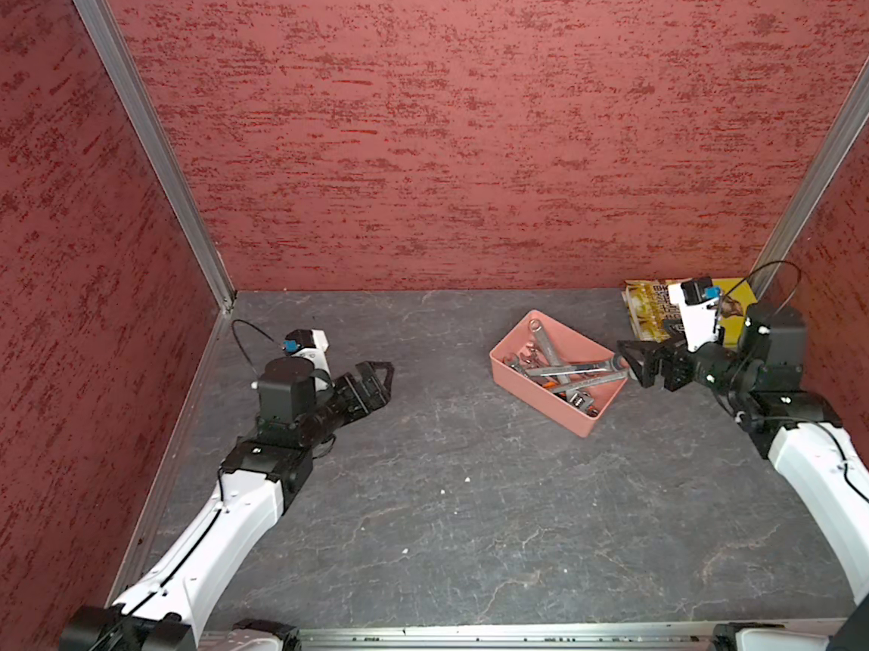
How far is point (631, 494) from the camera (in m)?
0.942
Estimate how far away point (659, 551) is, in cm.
88.2
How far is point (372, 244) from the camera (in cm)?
116.7
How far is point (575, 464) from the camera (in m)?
0.976
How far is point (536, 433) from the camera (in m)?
1.020
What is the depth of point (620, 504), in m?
0.928
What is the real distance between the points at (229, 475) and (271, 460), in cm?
4.5
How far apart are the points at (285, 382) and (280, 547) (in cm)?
39.0
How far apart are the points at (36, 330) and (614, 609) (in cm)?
89.8
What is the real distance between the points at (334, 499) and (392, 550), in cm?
13.4
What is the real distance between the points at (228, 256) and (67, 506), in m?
0.594
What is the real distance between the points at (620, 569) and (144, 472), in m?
0.829
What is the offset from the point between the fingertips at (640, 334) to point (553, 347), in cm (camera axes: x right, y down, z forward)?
-8.3, 2.0, 28.0
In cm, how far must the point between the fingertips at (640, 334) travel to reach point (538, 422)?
29.7
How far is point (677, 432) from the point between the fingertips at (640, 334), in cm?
30.2
